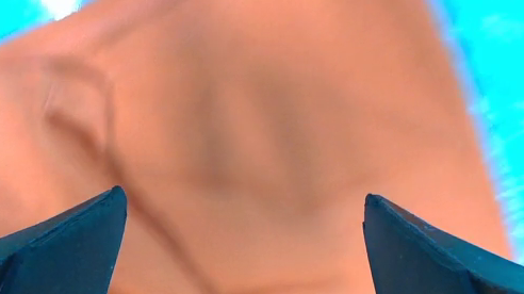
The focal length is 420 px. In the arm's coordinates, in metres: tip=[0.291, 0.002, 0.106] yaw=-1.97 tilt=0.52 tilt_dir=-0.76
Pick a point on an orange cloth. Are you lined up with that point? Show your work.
Orange cloth: at (257, 84)
Where the gripper would land: (216, 116)
Offset right in the image ≈ 0.024 m
Offset up in the image ≈ 0.019 m
Image right, in the arm's axes = (cos(yaw), sin(yaw)) = (cos(-1.97), sin(-1.97)) = (-0.389, -0.921)
Image up, in the arm's axes = (-sin(yaw), cos(yaw)) = (0.921, -0.389)
Move = offset right · image right + offset up · image up = 0.024 · (-0.389, -0.921) + 0.019 · (0.921, -0.389) = (0.008, -0.029) m
Target = tip + move = (0.291, 0.002) + (0.008, -0.029) = (0.299, -0.027) m
Distance to move = √(0.008² + (-0.029)²) = 0.030 m
Lined up (within 0.02 m)? 0.030 ≥ 0.02, so no
